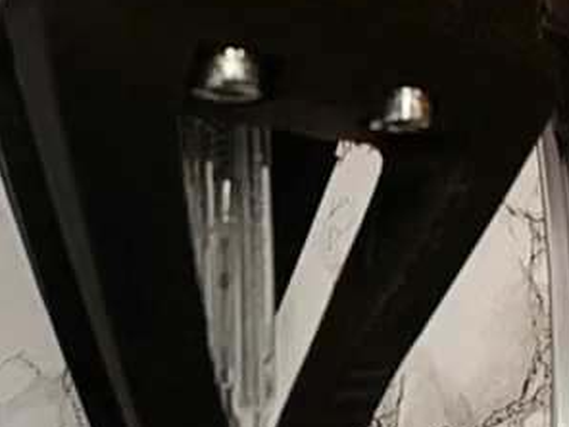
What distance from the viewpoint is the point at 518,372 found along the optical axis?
9.47 inches

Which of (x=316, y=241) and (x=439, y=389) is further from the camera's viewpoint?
(x=316, y=241)

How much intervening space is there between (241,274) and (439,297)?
2.7 cm

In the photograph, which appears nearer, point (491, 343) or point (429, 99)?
point (429, 99)

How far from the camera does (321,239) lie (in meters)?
0.297

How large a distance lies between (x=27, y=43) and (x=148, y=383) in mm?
37

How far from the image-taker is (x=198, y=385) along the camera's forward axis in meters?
0.069

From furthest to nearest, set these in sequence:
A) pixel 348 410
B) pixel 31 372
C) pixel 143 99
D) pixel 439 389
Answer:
pixel 31 372 > pixel 439 389 > pixel 348 410 > pixel 143 99

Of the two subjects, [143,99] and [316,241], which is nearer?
[143,99]

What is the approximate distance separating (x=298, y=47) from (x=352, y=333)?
36 millimetres

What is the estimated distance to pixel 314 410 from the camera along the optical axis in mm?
79

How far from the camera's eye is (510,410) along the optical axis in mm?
231

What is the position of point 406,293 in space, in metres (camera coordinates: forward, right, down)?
(0.079, 0.015, 0.010)

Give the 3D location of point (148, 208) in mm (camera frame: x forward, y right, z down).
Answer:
(60, -13, -1)

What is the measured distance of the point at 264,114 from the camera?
0.070m

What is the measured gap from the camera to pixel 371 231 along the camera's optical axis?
0.278 feet

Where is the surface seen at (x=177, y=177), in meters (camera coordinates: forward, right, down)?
(0.060, -0.010, -0.003)

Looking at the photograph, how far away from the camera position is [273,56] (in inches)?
2.46

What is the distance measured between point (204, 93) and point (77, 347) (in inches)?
2.20

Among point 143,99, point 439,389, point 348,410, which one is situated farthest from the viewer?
point 439,389

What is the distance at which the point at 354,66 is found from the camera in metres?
0.066

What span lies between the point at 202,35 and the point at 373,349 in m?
0.043
